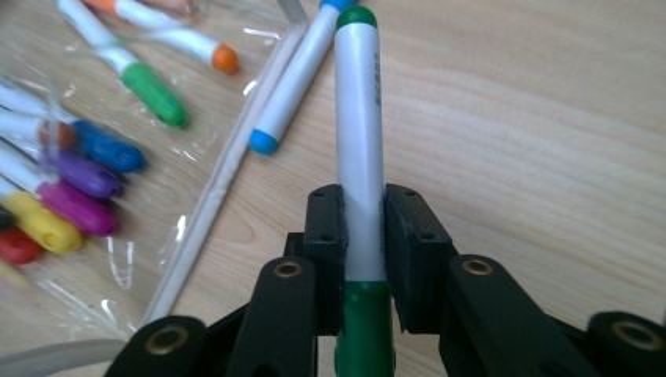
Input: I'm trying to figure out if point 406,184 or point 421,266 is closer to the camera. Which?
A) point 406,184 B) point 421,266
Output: B) point 421,266
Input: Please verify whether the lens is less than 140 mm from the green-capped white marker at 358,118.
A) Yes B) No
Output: A) Yes
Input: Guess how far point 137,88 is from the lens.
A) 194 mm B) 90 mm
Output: A) 194 mm
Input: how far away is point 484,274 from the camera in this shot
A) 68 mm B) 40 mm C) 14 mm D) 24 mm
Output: A) 68 mm
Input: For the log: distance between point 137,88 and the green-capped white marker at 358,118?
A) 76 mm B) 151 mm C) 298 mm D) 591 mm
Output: B) 151 mm
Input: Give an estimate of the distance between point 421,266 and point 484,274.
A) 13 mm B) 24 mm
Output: A) 13 mm
